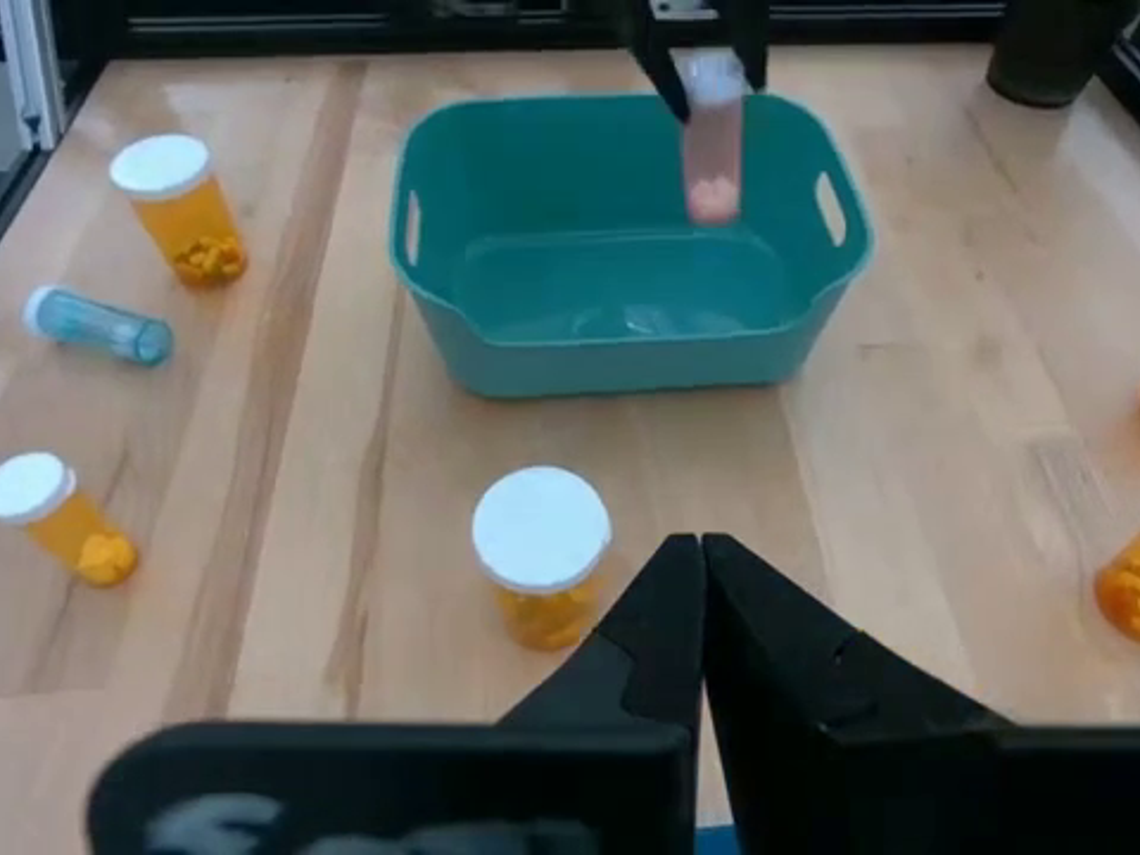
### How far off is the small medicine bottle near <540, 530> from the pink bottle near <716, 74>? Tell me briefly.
Roughly 0.173 metres.

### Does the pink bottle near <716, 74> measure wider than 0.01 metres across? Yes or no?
yes

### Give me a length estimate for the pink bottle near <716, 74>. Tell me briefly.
Around 0.065 metres, longest side.

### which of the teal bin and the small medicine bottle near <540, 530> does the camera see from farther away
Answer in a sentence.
The teal bin is more distant.

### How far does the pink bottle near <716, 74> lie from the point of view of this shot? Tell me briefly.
0.275 metres, roughly.

